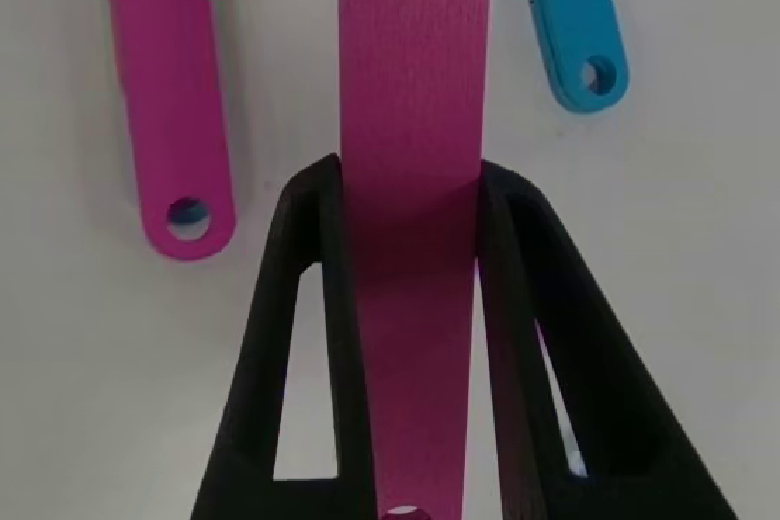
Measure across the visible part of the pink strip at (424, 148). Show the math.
Actual size ≈ 1.8 cm
Edges: (340, 148), (481, 148)
Size in pixels = 481 - 340 = 141 px
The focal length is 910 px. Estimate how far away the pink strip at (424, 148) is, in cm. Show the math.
Distance = focal length * actual size / size in pixels = 910 * 1.8 / 141 = 11.6 cm
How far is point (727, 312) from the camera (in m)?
0.243
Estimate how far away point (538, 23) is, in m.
0.224
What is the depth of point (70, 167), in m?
0.195
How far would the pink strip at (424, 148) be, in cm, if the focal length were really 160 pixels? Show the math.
Distance = focal length * actual size / size in pixels = 160 * 1.8 / 141 = 2.0 cm
